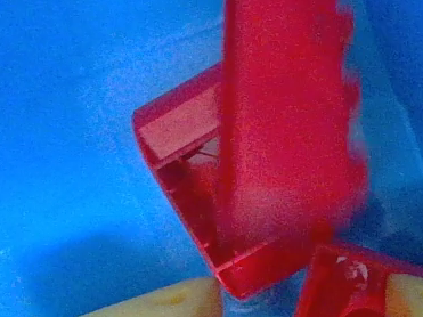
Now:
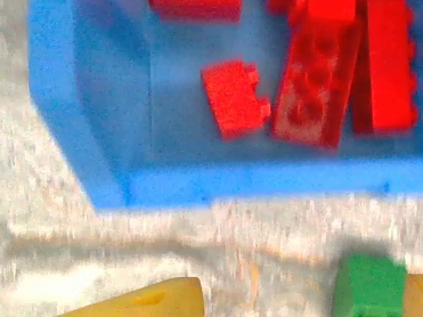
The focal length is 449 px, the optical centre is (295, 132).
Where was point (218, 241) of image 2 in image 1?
out of view
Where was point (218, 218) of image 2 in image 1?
out of view
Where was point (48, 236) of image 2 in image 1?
out of view
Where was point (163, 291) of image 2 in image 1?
on the gripper
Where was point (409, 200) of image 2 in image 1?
out of view
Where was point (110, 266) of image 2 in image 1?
out of view
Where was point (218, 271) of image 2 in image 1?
out of view
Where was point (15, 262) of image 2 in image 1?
out of view
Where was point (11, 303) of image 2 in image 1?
out of view
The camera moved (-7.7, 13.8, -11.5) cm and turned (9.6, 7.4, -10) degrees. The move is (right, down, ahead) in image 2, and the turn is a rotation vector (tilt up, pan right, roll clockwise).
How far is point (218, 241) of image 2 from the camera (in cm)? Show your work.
Match in image 1: out of view, so can't triangulate
Depth by eye: about 22.4 cm
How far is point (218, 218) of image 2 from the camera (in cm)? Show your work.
Match in image 1: out of view, so can't triangulate
Depth by eye: about 22.4 cm
